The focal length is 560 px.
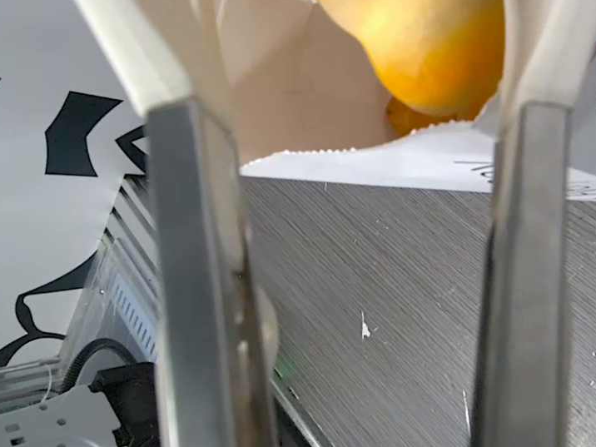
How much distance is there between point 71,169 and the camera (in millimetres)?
691

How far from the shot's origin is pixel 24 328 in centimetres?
78.8

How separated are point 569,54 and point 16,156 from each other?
66.6cm

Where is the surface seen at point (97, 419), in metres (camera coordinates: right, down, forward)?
(-0.138, 0.129, 0.440)

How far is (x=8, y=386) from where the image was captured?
81.2 centimetres

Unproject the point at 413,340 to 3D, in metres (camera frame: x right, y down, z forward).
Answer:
(0.092, 0.084, 0.435)

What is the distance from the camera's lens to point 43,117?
0.634m

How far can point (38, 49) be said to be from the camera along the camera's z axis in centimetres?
58.9

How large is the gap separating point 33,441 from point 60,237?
0.366 metres

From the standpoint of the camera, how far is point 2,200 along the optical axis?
0.665 m

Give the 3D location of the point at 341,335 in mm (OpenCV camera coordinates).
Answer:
(41, 87, 486)

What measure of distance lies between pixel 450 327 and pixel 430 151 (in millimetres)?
300

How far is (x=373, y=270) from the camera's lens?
0.461 meters

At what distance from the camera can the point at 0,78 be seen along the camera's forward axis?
58.7 cm

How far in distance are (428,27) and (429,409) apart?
36.4 centimetres

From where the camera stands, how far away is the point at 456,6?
0.107 meters
